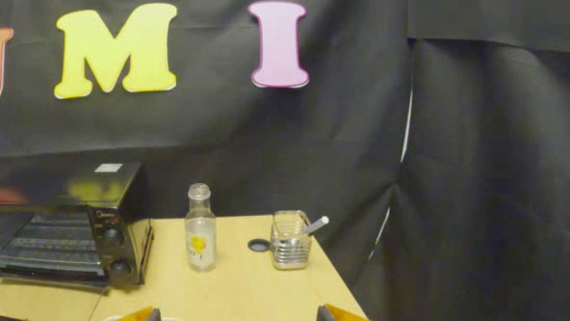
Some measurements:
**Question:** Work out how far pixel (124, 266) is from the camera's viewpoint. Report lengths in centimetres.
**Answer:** 43.8

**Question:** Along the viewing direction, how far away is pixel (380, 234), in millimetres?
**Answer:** 1108

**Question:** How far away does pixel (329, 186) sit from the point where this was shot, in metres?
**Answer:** 0.986

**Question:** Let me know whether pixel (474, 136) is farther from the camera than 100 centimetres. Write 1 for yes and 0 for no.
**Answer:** 0

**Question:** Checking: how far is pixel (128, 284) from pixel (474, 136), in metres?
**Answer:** 0.909

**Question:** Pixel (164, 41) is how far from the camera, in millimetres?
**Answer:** 740

